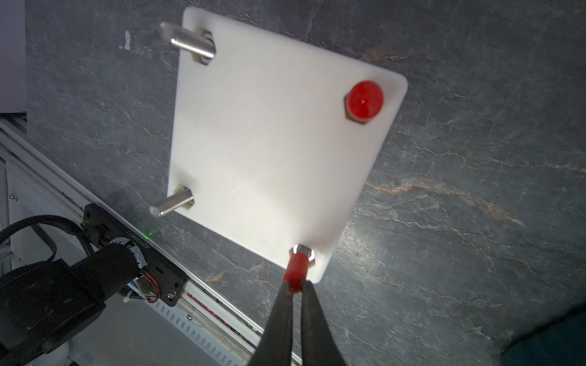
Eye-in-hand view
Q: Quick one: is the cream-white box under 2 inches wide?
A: No
